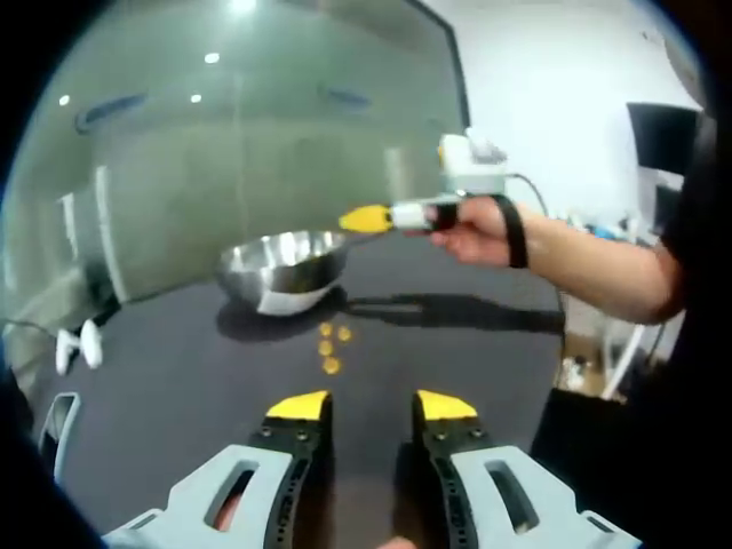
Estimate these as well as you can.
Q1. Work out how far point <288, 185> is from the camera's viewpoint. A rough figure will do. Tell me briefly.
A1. Measured from the camera, point <288, 185> is 0.67 m away.

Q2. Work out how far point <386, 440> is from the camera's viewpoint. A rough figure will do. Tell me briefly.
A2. Measured from the camera, point <386, 440> is 0.14 m away.

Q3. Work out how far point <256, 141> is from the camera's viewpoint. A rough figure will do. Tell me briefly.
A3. Measured from the camera, point <256, 141> is 0.56 m away.

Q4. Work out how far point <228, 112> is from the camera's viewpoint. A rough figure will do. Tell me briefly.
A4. Measured from the camera, point <228, 112> is 0.46 m away.

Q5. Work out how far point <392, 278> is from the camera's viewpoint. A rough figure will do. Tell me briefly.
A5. Measured from the camera, point <392, 278> is 0.43 m away.

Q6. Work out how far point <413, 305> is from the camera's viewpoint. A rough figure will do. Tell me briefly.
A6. Measured from the camera, point <413, 305> is 0.33 m away.

